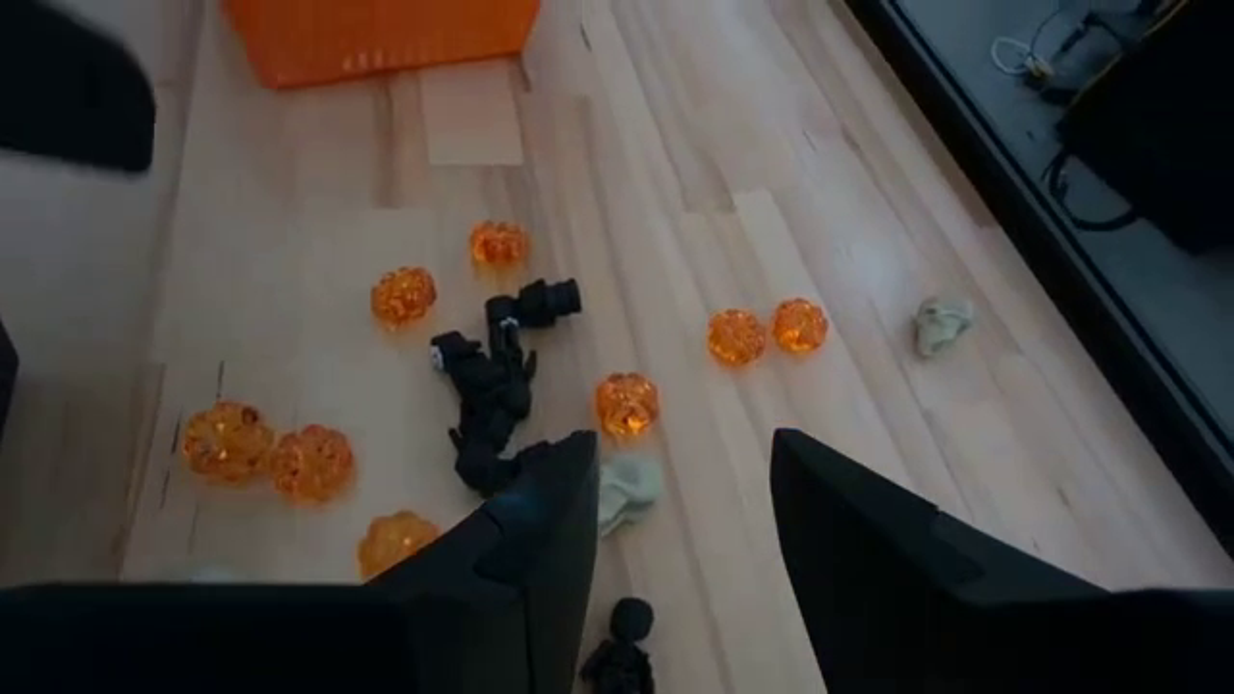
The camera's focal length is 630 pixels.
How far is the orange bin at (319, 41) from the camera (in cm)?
28.3
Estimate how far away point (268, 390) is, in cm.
20.2
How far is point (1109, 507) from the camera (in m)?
0.253
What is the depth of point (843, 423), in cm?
24.6
